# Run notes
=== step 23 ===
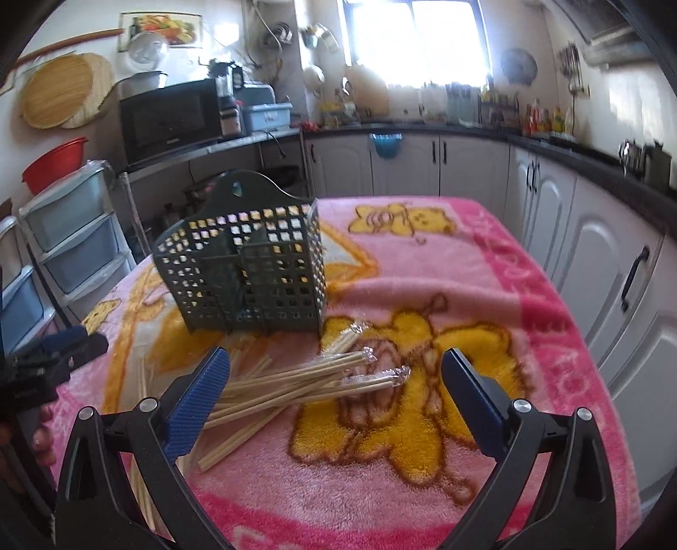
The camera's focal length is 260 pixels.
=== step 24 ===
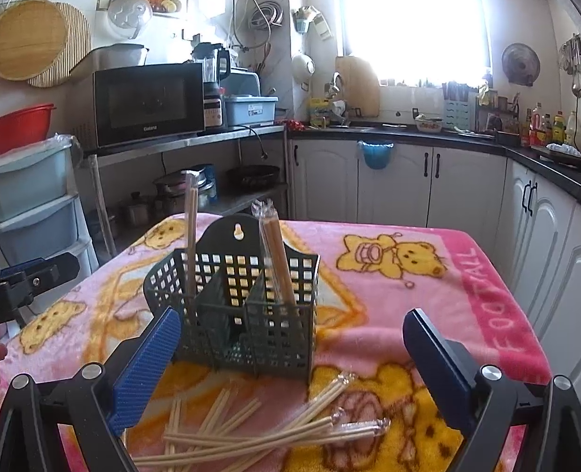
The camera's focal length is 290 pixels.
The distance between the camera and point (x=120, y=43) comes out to 66.9 centimeters.
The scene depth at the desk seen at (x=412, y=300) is 40.4 centimeters.
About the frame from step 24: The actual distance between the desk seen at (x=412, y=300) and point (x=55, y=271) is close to 43.3 centimeters.
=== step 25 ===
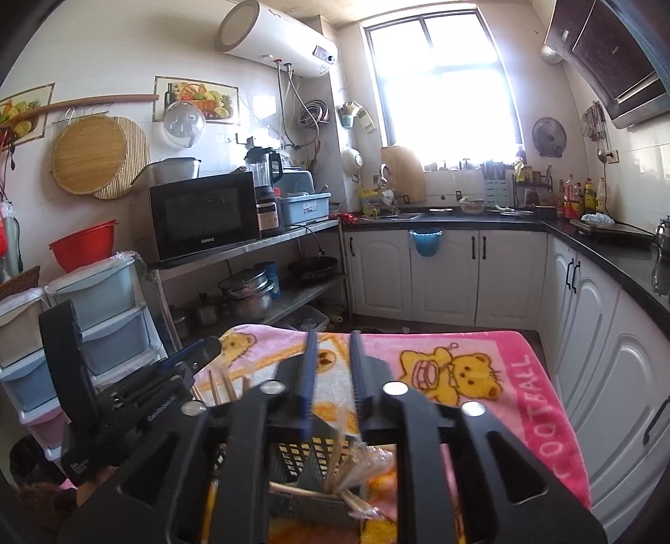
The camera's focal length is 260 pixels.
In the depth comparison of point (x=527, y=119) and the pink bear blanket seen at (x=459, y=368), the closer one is the pink bear blanket seen at (x=459, y=368).
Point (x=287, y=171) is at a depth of 145.6 centimeters.
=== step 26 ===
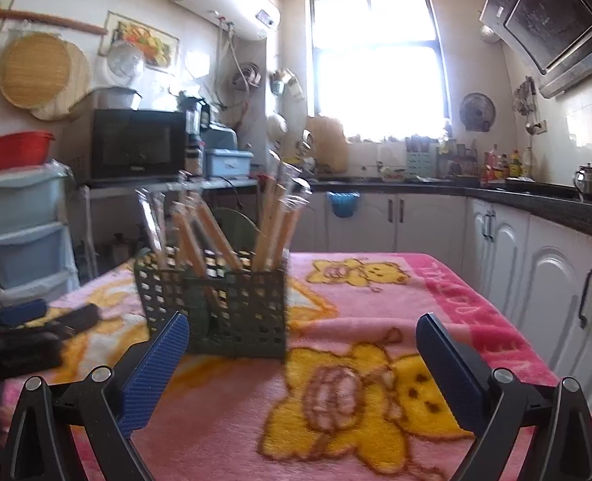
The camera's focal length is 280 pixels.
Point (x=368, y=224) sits 157.6 centimeters from the camera.
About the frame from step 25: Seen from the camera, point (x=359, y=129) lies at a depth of 188.5 centimeters.
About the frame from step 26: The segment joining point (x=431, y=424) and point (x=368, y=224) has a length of 145.2 centimeters.
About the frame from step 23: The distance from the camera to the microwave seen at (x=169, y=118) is 64.6 centimeters.
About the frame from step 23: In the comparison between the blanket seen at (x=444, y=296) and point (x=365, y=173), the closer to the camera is the blanket seen at (x=444, y=296).
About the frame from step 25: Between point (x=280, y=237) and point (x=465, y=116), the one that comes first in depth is point (x=280, y=237).
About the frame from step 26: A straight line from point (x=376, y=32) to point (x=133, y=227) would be 240.5 centimeters long.
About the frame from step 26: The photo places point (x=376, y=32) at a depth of 188.6 centimeters.
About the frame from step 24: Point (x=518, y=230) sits 92.4 centimeters from the camera.
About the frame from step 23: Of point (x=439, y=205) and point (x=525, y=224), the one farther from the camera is point (x=525, y=224).
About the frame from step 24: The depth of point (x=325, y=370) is 30.0 centimeters.
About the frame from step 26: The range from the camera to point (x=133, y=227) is 128.8 centimeters.
